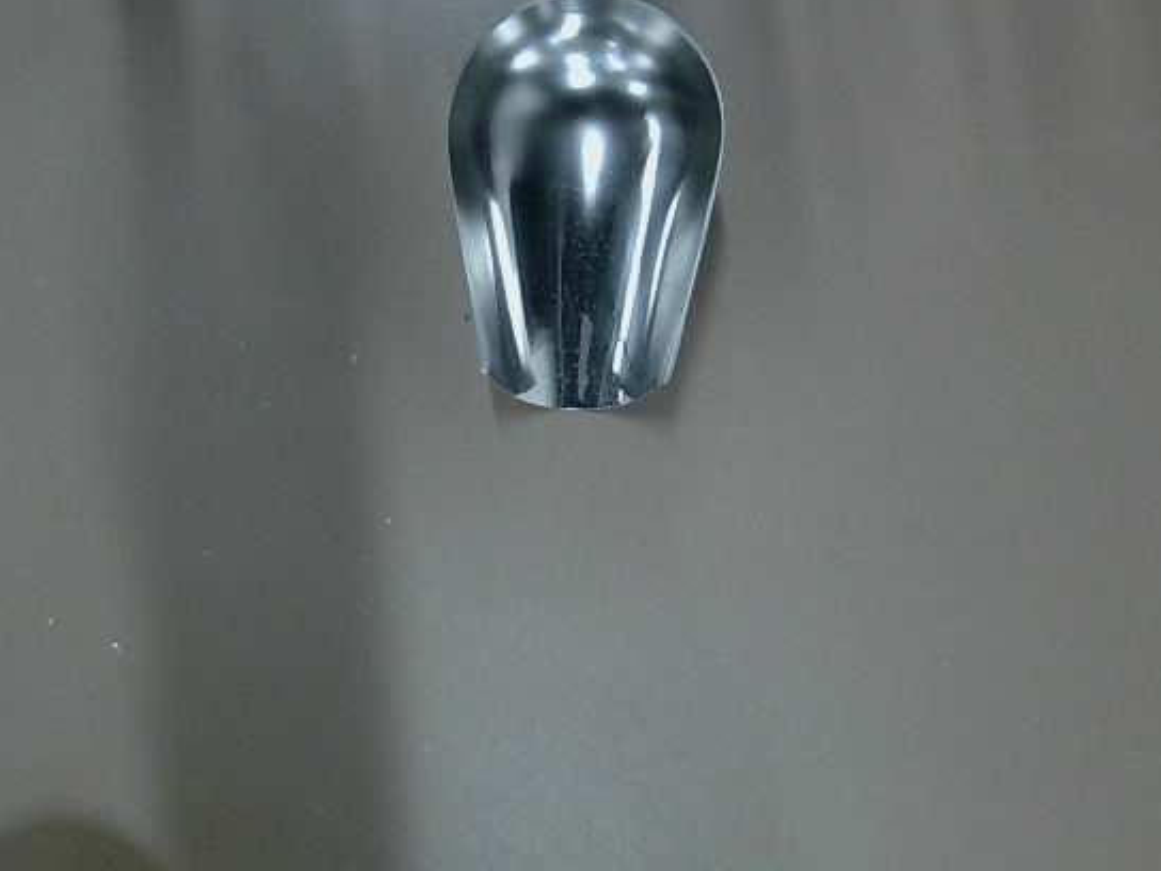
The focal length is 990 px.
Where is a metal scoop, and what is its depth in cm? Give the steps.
Location: (583, 114)
Endpoints: (451, 127), (722, 127)
Size in the image = 722 - 451 = 271 px
True size: about 9.4 cm
Distance = focal length * true size / size in the image = 990 * 9.4 / 271 = 34.3 cm
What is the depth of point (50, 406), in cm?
37.8
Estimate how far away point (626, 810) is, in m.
0.373
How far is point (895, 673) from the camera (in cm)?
37.4
